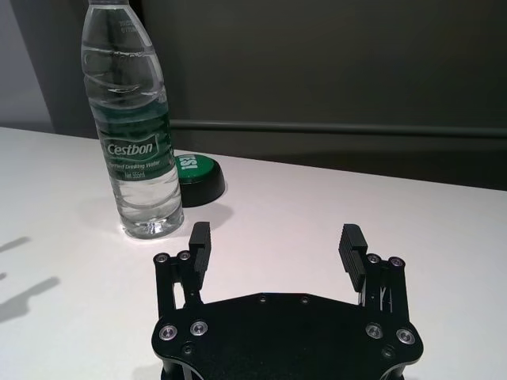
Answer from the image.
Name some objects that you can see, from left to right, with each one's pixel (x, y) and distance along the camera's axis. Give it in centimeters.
clear plastic water bottle: [125, 89], 23.5 cm
green and black button: [201, 179], 35.8 cm

